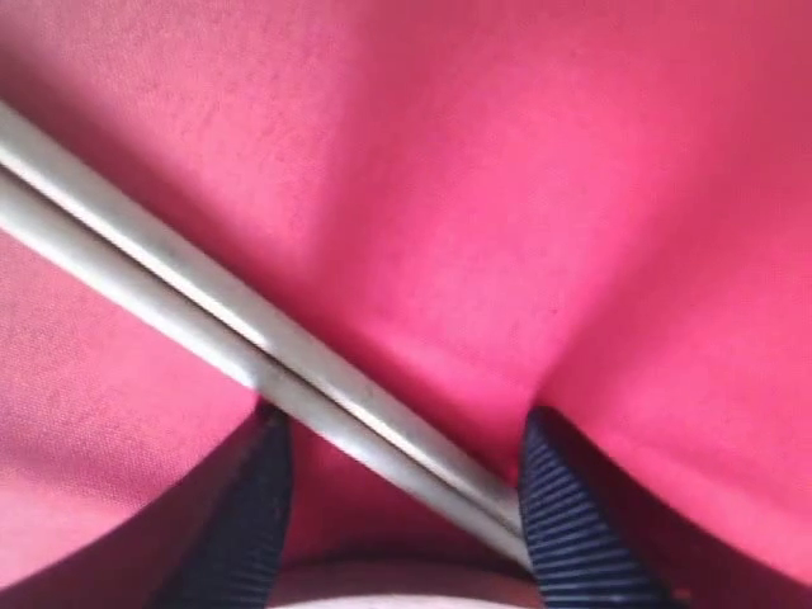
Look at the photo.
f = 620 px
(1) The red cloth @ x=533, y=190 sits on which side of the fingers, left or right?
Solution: right
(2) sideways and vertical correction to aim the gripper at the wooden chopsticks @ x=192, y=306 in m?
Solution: left by 0.035; up by 0.035
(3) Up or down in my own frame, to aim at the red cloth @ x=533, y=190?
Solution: up
